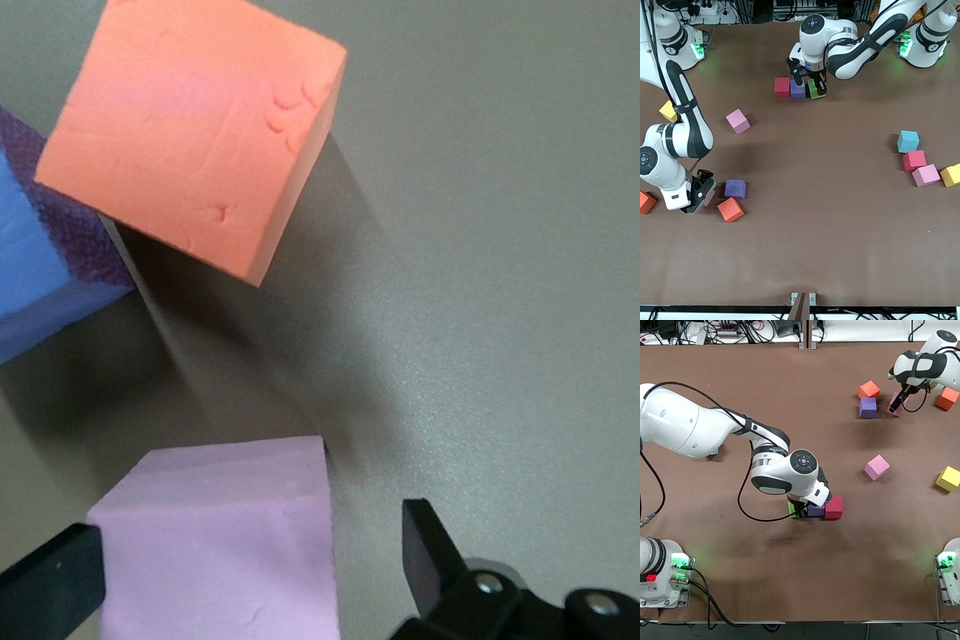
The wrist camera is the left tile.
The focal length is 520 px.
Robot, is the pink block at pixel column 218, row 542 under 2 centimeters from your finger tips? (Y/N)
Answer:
N
